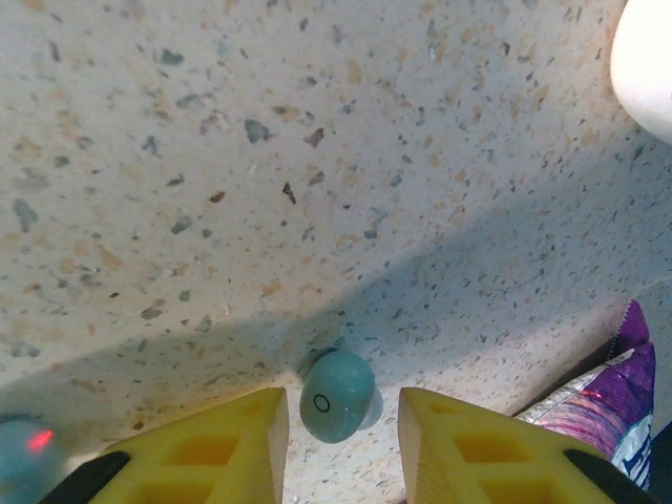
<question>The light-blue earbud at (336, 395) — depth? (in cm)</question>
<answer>roughly 8.7 centimeters</answer>
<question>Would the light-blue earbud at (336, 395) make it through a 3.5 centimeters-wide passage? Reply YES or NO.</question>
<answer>YES</answer>
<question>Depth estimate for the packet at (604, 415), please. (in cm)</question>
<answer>roughly 15.0 centimeters</answer>
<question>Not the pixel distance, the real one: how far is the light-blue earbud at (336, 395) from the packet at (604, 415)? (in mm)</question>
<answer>roughly 121 millimeters</answer>
